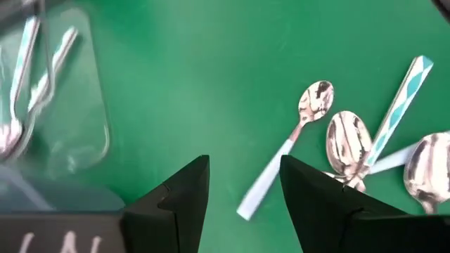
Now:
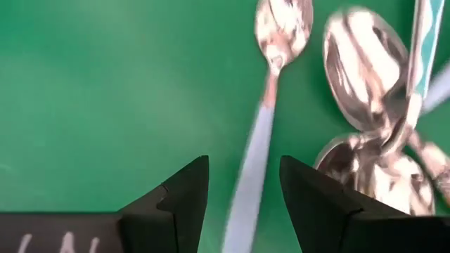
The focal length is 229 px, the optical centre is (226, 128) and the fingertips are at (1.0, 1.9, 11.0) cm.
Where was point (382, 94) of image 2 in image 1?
[352, 157]
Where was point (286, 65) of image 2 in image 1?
[308, 122]
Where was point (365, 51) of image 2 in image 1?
[347, 134]
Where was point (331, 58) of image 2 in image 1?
[330, 130]
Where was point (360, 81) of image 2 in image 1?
[342, 147]
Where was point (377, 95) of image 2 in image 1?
[349, 157]
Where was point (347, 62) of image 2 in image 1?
[339, 135]
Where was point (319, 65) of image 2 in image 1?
[326, 130]
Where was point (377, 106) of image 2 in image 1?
[347, 162]
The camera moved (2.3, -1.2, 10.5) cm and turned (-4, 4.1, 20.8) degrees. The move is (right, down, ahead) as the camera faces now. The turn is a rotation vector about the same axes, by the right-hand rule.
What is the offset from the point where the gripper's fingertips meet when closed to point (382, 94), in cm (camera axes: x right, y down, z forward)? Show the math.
In image 1: (352, 157)
Lens distortion: small
Without the rotation = (352, 157) rotated by (4, -4.1, -20.8) degrees = (331, 98)
Shift in x = 331 - 382 = -51 px
Pixels from centre = 331 - 226 = 105 px
Depth = (focal length * move right - pixels from centre * move ahead) / shift = (229 * 2.3 - 105 * 10.5) / (-51) = (526.7 - 1102.5) / (-51) = -575.8 / (-51) = 11.3 cm
Right of the camera = (x - centre x) * depth / focal length = (382 - 226) * 11.3 / 229 = 7.7 cm
Down from the camera = (y - centre y) * depth / focal length = (94 - 128) * 11.3 / 229 = -1.7 cm
From the fingertips = (right, down, depth) - fingertips = (7.7, -1.7, 11.3) - (1.0, 1.9, 11.0) = (6.7, -3.6, 0.3) cm
Would closing now pinch that exact spot? no
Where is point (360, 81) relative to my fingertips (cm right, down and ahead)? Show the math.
In image 1: (342, 147)
Lens distortion: small
Without the rotation = (342, 147) rotated by (4, -4.1, -20.8) degrees = (319, 93)
Shift in x = 319 - 360 = -41 px
Pixels from centre = 319 - 226 = 93 px
Depth = (focal length * move right - pixels from centre * move ahead) / shift = (229 * 2.3 - 93 * 10.5) / (-41) = (526.7 - 976.5) / (-41) = -449.8 / (-41) = 11.0 cm
Right of the camera = (x - centre x) * depth / focal length = (360 - 226) * 11.0 / 229 = 6.4 cm
Down from the camera = (y - centre y) * depth / focal length = (81 - 128) * 11.0 / 229 = -2.3 cm
From the fingertips = (right, down, depth) - fingertips = (6.4, -2.3, 11.0) - (1.0, 1.9, 11.0) = (5.4, -4.2, 0.0) cm
Would closing now pinch that exact spot? no
